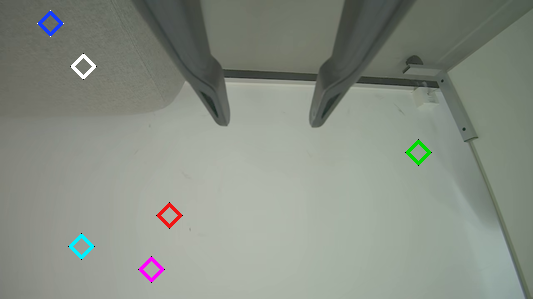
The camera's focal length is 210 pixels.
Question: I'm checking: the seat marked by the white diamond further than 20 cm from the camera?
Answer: yes

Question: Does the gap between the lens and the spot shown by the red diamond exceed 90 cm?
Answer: no

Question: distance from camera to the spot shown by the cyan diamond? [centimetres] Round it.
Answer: 52

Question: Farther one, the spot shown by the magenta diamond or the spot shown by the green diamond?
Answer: spot shown by the green diamond

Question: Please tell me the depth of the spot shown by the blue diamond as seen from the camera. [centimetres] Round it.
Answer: 23

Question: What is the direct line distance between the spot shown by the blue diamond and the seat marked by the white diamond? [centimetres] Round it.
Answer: 8

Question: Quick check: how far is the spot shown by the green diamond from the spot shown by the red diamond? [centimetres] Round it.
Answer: 96

